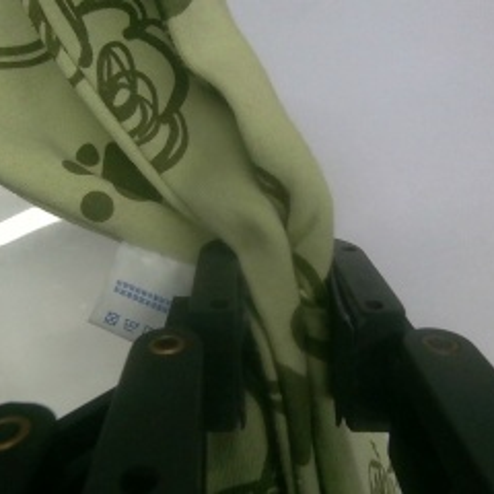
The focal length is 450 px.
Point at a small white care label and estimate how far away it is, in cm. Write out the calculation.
Location: (149, 278)
Opposite edges: (126, 338), (160, 254)
Size in pixels = √((160 - 126)² + (338 - 254)²) = 91 px
Actual size ≈ 2.4 cm
Depth = focal length × actual size / size in pixels = 450 × 2.4 / 91 = 11.9 cm
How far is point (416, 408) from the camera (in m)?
0.064
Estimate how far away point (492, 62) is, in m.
0.362
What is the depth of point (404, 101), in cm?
34.2
